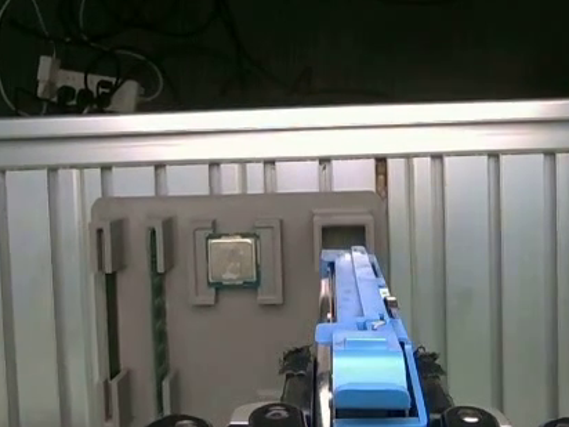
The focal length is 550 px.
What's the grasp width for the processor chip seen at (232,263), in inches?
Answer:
about 1.4 inches
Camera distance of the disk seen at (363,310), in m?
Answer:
about 0.160 meters
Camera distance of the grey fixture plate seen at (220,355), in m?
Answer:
about 0.389 meters
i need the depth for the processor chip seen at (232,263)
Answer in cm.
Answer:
about 37.4 centimeters
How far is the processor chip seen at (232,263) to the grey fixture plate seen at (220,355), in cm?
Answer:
about 7.1 centimeters
